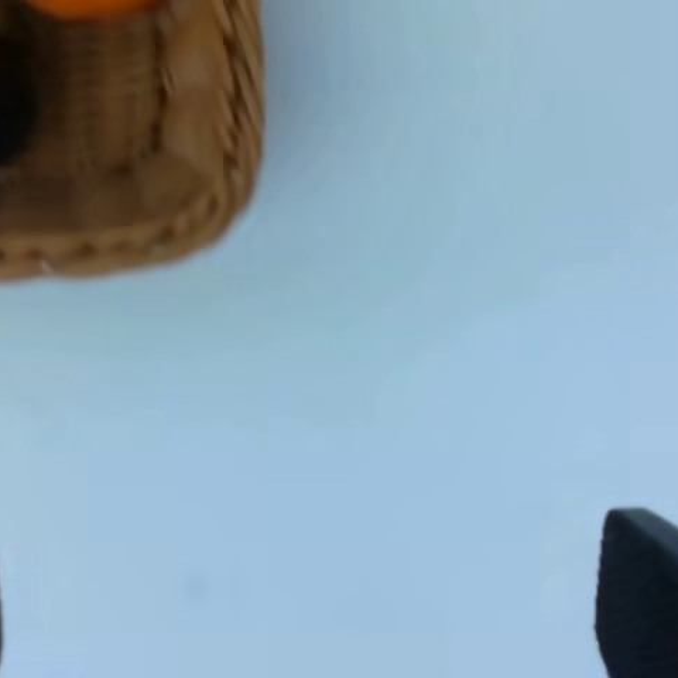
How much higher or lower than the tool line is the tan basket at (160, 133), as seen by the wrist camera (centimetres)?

up: 2.8

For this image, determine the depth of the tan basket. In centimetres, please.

30.4

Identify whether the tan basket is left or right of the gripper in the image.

left

